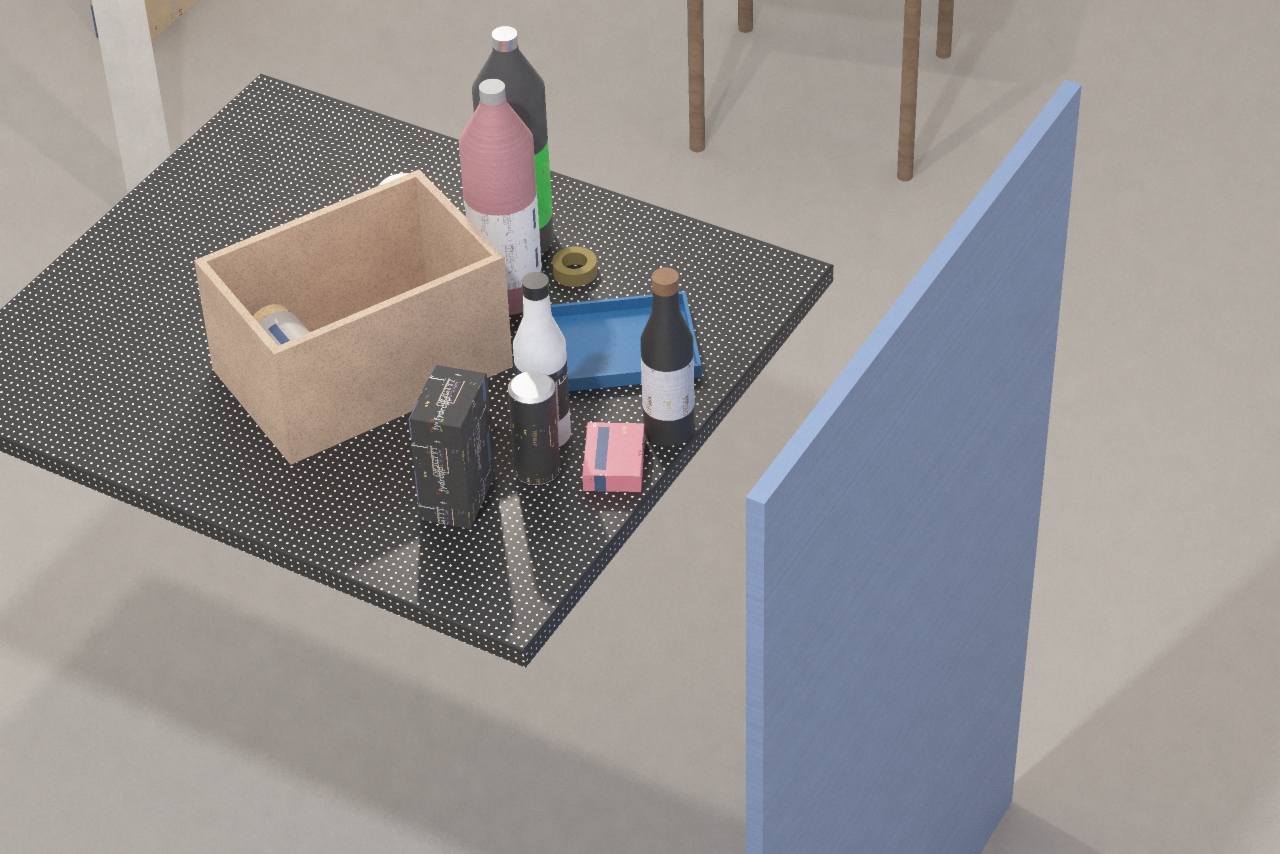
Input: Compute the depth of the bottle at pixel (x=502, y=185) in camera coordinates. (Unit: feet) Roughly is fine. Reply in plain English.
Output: The bottle at pixel (x=502, y=185) appears at a camera distance of 11 ft.
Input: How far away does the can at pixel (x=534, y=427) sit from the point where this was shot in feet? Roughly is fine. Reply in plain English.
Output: The distance between the lens and the can at pixel (x=534, y=427) is 11 ft.
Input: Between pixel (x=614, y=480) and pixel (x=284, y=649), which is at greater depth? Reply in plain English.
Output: Of pixel (x=614, y=480) and pixel (x=284, y=649), the more distant from the viewpoint is pixel (x=284, y=649).
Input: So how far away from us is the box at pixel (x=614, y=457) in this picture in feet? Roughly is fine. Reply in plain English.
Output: By my estimate, the box at pixel (x=614, y=457) is 11 ft from the camera.
